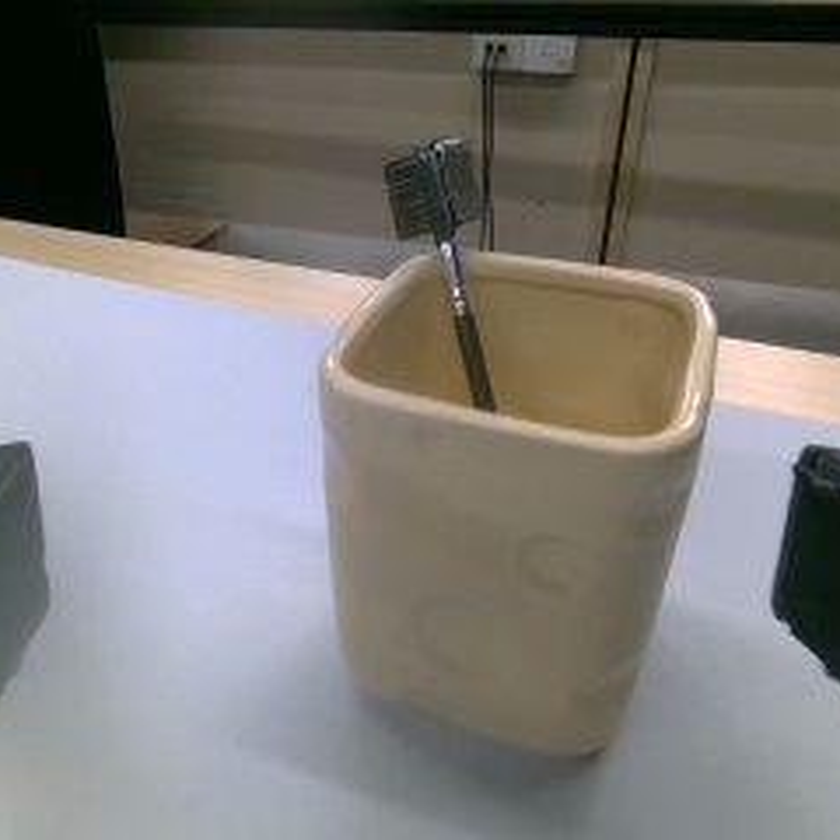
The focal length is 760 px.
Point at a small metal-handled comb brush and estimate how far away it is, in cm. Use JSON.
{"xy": [442, 246], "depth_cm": 21.2}
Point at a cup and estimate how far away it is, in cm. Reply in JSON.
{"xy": [519, 509], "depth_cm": 15.6}
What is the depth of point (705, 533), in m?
0.273
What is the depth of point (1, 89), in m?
1.223
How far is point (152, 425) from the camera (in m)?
0.343
